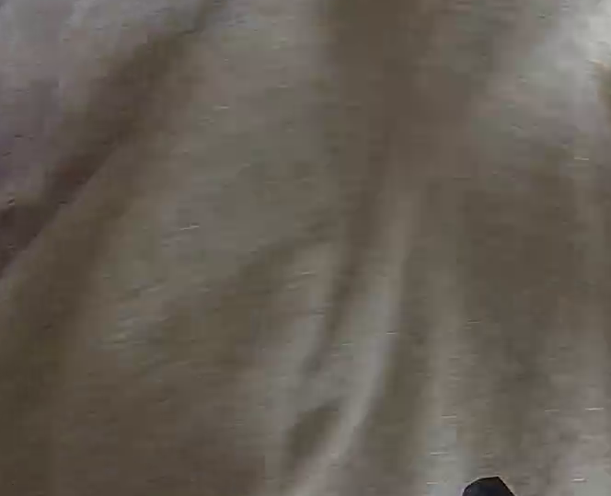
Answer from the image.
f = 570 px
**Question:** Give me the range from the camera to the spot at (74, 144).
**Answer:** I'd estimate 25.3 centimetres.

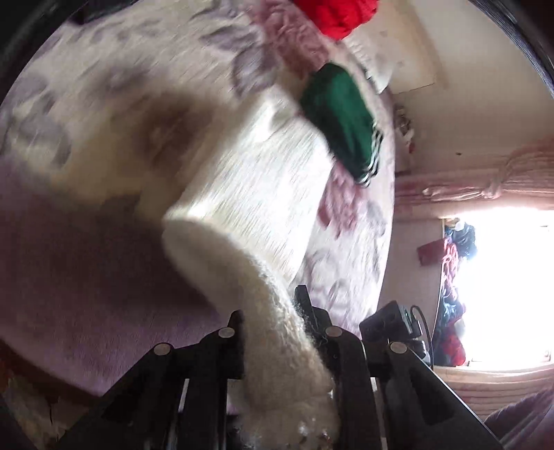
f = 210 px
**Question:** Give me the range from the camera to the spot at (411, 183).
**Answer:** I'd estimate 148.6 centimetres.

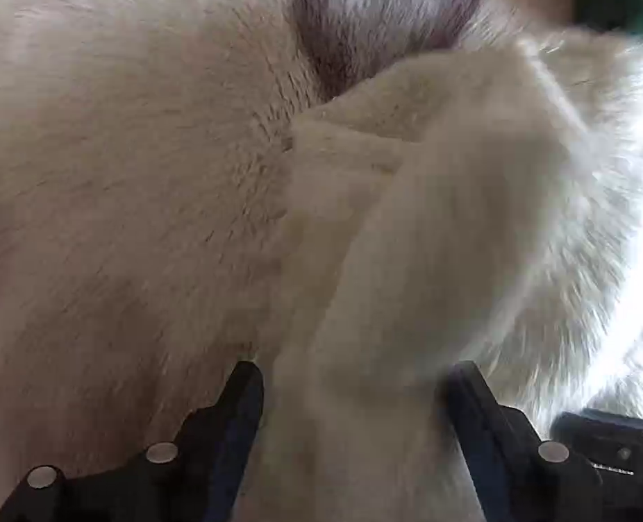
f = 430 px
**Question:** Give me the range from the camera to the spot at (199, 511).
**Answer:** I'd estimate 6.2 centimetres.

